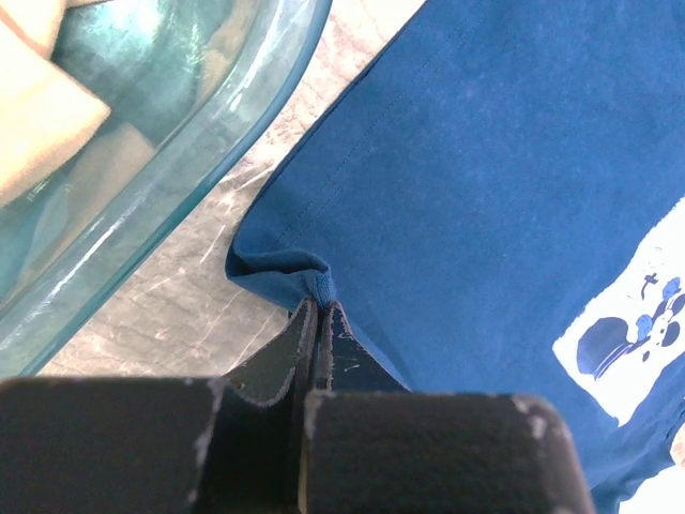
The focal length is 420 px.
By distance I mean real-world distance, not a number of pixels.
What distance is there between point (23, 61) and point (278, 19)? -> around 3.0 inches
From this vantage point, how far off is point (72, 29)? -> around 5.5 inches
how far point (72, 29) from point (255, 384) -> around 5.6 inches
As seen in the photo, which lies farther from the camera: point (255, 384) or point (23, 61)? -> point (23, 61)
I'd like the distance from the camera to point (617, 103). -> around 10.3 inches
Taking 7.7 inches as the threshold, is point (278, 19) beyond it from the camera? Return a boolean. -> false
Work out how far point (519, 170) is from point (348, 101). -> around 4.7 inches
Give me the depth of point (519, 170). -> around 9.8 inches
